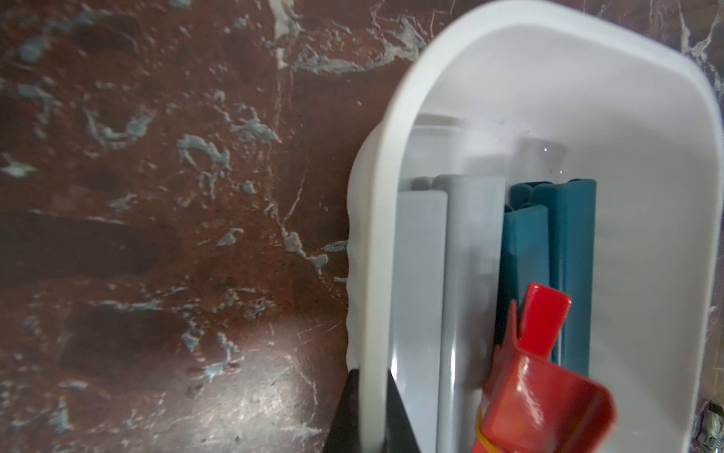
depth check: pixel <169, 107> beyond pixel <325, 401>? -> nope
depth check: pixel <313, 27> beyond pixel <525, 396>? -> yep
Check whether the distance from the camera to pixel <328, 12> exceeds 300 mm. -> nope
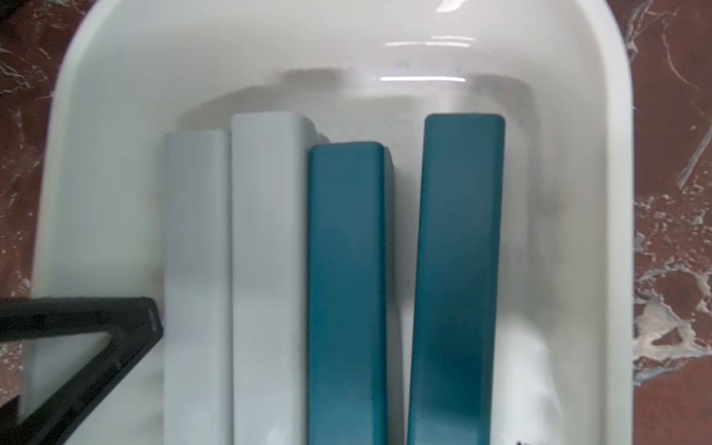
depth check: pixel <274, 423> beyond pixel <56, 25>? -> nope
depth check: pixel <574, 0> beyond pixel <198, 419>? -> nope
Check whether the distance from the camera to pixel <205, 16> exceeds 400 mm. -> nope
